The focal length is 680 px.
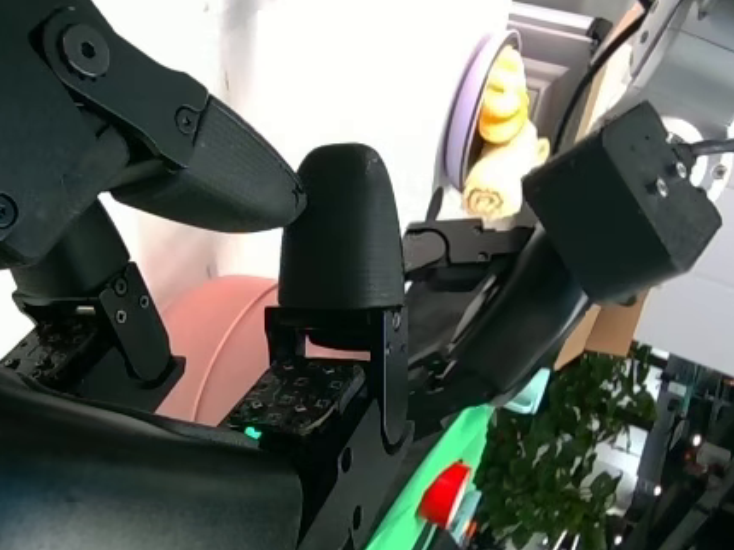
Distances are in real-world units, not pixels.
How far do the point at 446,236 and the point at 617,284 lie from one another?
118 millimetres

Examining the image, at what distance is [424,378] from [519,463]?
3.419 m

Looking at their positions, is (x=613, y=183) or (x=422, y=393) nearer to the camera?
(x=613, y=183)

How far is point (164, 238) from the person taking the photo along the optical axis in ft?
1.152

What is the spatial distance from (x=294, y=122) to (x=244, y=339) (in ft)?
0.538

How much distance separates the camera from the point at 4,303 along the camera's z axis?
0.262 metres

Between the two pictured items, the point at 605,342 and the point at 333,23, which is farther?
the point at 605,342

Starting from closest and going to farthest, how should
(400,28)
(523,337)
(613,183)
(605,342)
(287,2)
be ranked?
(613,183)
(523,337)
(287,2)
(400,28)
(605,342)

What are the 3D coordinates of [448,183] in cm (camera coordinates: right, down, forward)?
(9.8, -11.1, 84.4)

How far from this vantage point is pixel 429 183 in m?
0.777

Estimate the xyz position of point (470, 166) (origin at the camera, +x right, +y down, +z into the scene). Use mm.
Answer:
(113, -120, 770)

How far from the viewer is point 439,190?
2.700 ft

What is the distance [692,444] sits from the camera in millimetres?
4670

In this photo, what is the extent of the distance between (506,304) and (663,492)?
5064 millimetres

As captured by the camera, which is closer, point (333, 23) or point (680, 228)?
point (680, 228)

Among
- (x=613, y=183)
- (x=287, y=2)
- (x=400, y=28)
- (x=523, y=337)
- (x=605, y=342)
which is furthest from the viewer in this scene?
(x=605, y=342)

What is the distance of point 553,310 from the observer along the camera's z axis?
0.301m

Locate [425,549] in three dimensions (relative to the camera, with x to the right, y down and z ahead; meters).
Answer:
(0.097, 0.455, 1.100)

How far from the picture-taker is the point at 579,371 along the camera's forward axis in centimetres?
353.1

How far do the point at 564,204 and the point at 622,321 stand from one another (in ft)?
6.600

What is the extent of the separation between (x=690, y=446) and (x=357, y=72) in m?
4.887

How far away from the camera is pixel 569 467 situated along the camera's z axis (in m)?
3.551

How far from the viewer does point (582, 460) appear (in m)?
3.553
